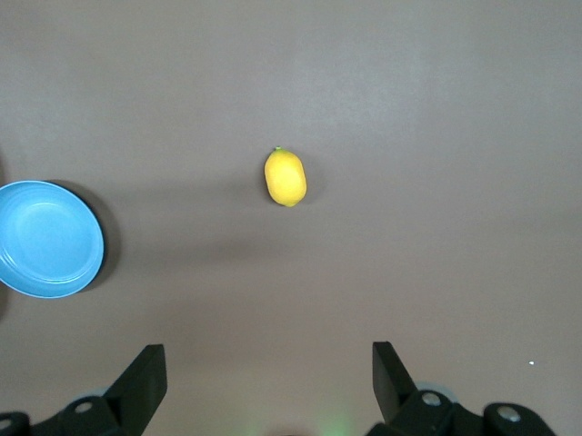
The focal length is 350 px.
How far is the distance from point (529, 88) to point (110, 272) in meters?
0.755

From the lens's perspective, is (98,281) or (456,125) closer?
(456,125)

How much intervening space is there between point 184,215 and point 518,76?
579 mm

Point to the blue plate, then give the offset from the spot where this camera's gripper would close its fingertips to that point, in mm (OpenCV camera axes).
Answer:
(48, 239), offset (-396, -27, 417)

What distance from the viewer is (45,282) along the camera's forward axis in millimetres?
590

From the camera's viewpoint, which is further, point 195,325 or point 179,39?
point 195,325

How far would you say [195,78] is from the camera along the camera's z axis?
537mm

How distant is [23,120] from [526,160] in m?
0.811

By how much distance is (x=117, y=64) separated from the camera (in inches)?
20.87

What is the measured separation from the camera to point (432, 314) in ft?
2.093

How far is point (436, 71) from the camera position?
54.1 cm

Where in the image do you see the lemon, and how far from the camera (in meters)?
(285, 177), 0.517 meters

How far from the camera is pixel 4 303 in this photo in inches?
24.24

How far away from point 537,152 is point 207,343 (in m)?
0.657

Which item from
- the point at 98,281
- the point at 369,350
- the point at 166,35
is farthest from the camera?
the point at 369,350

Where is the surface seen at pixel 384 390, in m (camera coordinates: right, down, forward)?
(0.034, 0.064, 0.132)

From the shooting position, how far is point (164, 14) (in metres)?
0.516

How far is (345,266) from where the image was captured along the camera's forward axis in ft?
2.011

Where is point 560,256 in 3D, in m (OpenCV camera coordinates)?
(0.474, 0.066, 0.617)
